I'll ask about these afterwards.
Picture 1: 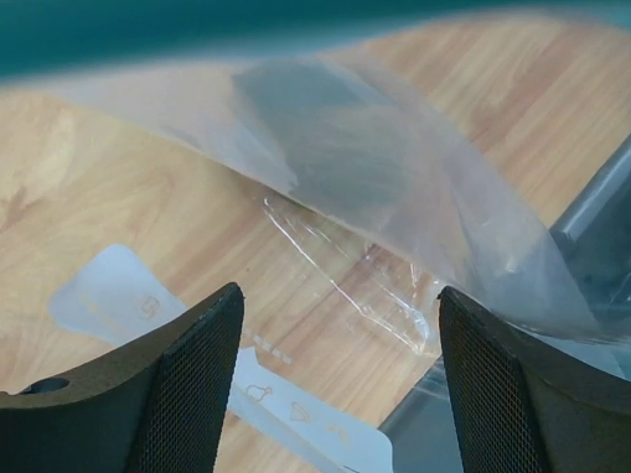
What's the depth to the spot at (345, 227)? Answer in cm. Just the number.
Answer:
25.4
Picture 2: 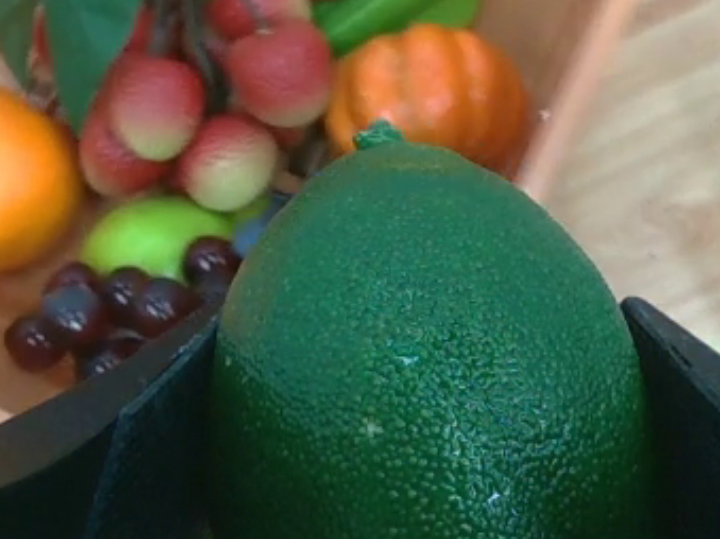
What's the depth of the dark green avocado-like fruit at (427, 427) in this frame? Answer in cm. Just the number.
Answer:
9.6
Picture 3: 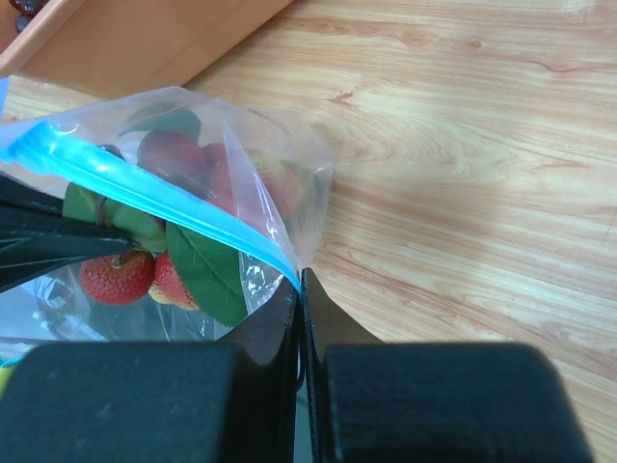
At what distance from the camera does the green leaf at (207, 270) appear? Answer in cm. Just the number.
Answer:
16.0
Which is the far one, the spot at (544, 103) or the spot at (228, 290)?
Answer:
spot at (544, 103)
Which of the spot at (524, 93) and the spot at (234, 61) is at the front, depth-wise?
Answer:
spot at (524, 93)
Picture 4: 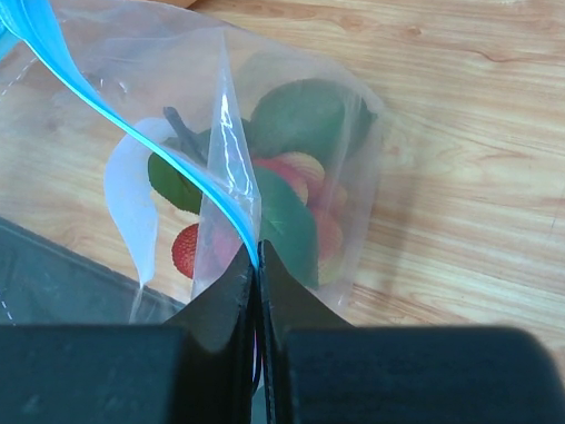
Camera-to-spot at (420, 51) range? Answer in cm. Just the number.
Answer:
31.4
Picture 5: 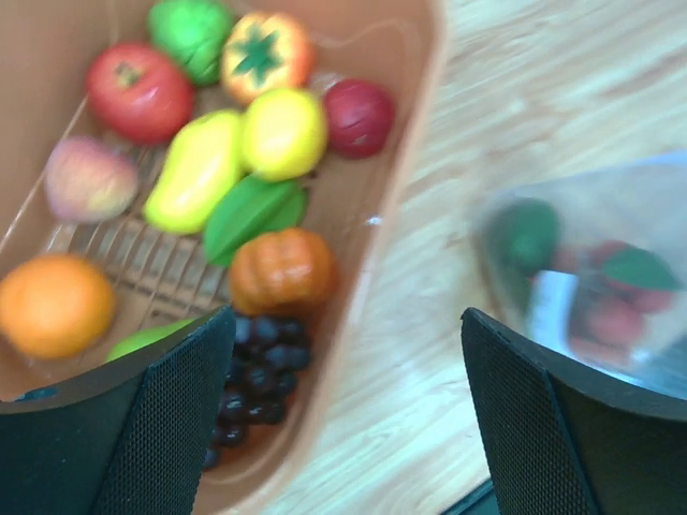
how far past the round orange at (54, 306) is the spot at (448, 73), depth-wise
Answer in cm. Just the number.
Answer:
17.6
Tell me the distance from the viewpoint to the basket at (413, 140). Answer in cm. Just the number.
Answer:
25.0
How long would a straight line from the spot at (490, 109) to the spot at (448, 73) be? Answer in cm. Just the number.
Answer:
6.1
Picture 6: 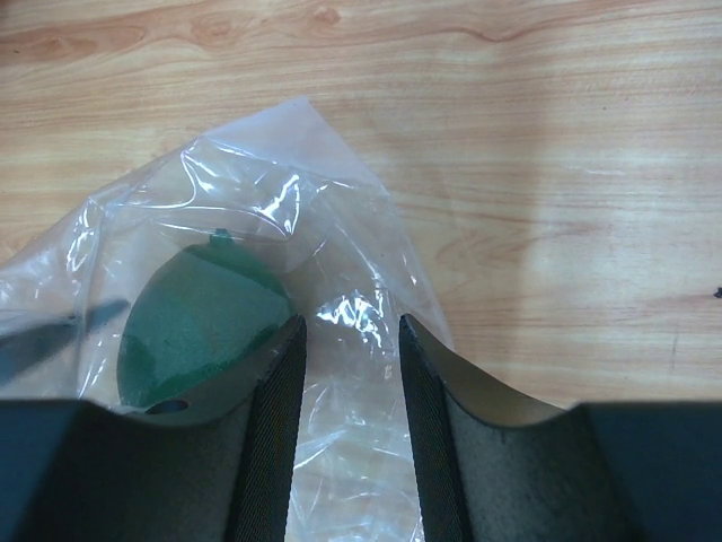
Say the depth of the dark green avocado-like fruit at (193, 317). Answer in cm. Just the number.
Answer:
14.0
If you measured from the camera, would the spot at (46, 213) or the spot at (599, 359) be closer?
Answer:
spot at (599, 359)
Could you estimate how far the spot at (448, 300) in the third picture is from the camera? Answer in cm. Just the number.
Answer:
28.3
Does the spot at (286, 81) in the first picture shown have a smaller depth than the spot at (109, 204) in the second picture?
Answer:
Yes.
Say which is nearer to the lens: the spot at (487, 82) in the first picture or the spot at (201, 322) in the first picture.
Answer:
spot at (201, 322) in the first picture
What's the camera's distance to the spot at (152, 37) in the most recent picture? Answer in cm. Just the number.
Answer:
17.9
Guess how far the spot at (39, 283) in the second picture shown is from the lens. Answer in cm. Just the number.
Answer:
37.0
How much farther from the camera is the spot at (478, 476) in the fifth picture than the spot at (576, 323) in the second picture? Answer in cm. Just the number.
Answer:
26.8
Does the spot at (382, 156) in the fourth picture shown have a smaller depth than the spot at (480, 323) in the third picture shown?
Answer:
No.
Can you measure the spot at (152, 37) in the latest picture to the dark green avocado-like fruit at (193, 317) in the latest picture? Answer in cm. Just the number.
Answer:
12.2
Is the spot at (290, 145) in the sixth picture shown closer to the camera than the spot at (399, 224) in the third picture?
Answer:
Yes.
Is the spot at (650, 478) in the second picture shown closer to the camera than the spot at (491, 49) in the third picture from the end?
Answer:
Yes.
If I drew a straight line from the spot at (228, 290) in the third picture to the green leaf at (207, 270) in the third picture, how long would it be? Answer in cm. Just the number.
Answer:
1.2
